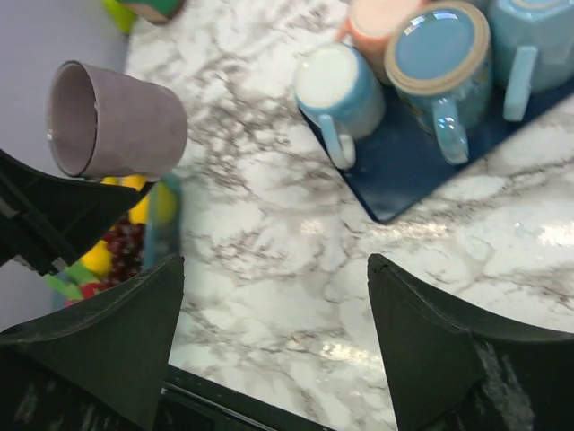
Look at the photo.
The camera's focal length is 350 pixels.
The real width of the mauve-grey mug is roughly 7.9cm.
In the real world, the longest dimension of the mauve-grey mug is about 12.1cm.
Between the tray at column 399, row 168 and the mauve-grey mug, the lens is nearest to the mauve-grey mug.
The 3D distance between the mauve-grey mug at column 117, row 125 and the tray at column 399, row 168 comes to 29.8cm.
